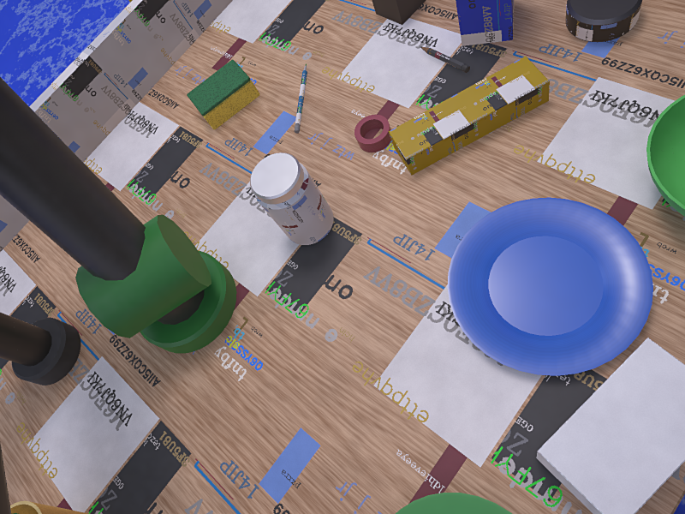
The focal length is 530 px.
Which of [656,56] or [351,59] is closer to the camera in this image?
[656,56]

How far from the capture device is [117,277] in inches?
21.72

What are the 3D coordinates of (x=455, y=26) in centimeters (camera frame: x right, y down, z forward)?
(15.9, -32.5, 75.3)

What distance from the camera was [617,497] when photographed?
410 millimetres

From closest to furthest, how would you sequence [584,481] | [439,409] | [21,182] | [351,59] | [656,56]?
[584,481]
[21,182]
[439,409]
[656,56]
[351,59]

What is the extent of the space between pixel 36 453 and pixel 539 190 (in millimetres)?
687

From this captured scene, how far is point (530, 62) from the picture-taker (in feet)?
2.107

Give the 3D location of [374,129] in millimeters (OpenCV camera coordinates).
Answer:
(43, -172, 717)

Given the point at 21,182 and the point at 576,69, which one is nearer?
the point at 21,182

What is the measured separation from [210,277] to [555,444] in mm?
402

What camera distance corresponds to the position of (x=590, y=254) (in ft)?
1.817

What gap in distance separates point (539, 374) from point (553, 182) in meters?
0.226

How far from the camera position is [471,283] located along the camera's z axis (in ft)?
1.879

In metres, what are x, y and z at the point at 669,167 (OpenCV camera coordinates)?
(0.342, -0.094, 0.557)

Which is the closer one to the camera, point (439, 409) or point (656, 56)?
point (439, 409)

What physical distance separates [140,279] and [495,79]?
47.2 cm

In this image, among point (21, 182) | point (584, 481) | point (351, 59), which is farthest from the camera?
point (351, 59)

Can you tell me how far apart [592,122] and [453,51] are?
0.218m

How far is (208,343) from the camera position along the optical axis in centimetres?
64.7

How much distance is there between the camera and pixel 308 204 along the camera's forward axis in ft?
1.977

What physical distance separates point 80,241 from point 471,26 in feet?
1.787

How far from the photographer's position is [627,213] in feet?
1.853

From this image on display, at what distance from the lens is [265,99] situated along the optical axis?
31.74 inches
